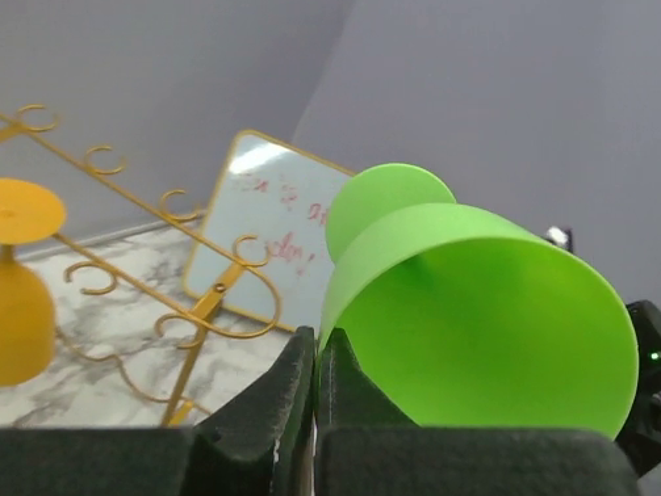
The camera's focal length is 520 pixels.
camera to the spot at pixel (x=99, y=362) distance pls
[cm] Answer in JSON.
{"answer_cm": 69.1}
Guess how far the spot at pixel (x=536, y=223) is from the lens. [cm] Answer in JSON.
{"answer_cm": 85.8}
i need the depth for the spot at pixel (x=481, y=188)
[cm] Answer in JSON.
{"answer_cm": 88.4}
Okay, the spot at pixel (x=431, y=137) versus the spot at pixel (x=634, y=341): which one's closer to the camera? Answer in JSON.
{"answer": "spot at pixel (x=634, y=341)"}
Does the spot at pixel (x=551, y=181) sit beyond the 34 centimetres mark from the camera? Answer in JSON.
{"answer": true}
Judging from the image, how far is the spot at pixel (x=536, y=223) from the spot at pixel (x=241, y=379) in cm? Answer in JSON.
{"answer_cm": 54.3}
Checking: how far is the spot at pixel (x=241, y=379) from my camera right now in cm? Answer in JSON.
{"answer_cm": 75.2}
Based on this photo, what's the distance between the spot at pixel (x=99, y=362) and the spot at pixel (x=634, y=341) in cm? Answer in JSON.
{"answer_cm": 69.5}
